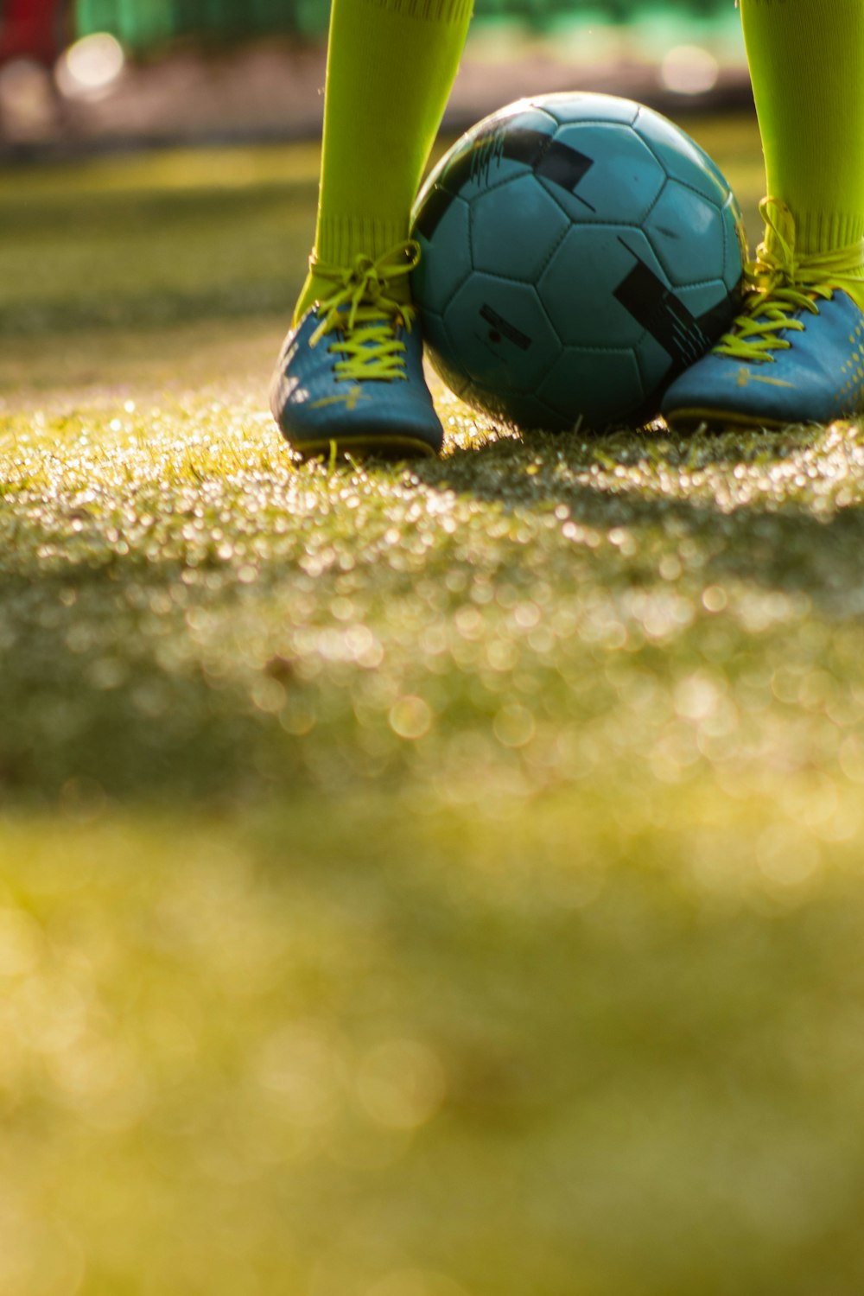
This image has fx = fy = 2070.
Determine whether the soccer ball seen at [573, 259] or the point at [545, 789] is closer to the camera. The point at [545, 789].
Estimate the distance that separates the soccer cleat seen at [357, 367] and the soccer ball seen at [573, 259]. 15.2 centimetres.
How far is the soccer cleat seen at [357, 367] from where the picture was taken? 130.7 centimetres.
